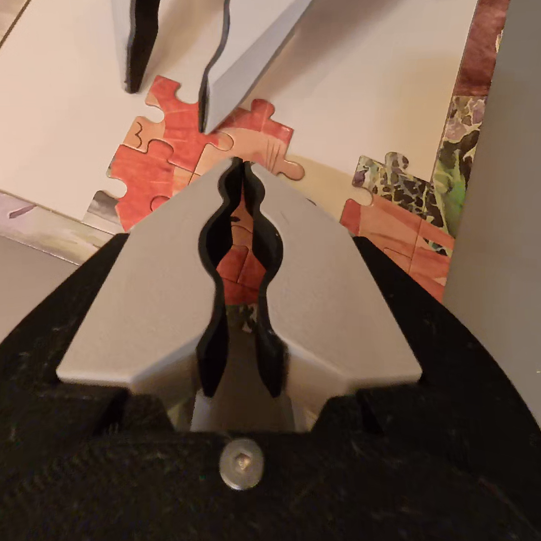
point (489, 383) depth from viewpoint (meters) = 0.07
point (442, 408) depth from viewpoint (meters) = 0.07
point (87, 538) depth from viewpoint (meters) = 0.05
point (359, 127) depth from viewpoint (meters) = 0.16
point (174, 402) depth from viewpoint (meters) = 0.08
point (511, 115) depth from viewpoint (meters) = 0.17
